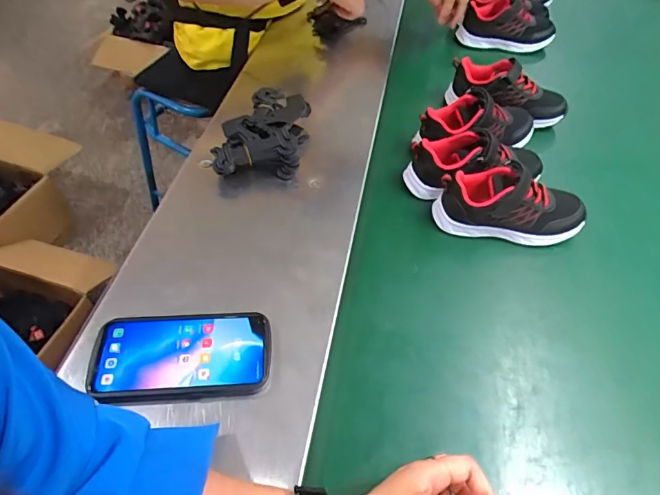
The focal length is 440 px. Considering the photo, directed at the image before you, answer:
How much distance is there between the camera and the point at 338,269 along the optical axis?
0.493 m

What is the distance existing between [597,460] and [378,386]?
8.21 inches

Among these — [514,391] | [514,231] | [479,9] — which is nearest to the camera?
[514,391]

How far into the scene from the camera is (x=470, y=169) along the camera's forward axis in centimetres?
56.3

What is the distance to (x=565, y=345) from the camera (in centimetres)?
46.7

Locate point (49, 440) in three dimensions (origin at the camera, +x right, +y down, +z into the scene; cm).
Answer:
(-16.7, 11.5, 26.1)

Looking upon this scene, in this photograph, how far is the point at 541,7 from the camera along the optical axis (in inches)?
35.62

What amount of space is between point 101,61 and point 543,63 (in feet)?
6.036

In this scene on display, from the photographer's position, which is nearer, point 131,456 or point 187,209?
point 131,456

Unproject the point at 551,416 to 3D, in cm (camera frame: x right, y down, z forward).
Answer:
(21.6, 16.4, 42.7)

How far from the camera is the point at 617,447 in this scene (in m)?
0.409

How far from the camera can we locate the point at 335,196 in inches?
22.13

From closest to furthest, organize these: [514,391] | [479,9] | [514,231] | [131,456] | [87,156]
1. [131,456]
2. [514,391]
3. [514,231]
4. [479,9]
5. [87,156]

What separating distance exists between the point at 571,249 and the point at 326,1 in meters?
0.585

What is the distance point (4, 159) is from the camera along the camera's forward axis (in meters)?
1.305

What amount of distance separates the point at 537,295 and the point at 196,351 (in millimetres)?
381

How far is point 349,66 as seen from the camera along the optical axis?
2.874 ft

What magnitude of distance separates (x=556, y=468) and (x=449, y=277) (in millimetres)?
219

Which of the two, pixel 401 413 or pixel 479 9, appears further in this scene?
pixel 479 9

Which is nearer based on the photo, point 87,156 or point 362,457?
point 362,457

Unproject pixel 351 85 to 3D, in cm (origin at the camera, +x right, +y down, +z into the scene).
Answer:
(4.2, -32.6, 88.2)

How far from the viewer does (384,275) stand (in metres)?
0.533

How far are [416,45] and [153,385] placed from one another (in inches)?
31.07
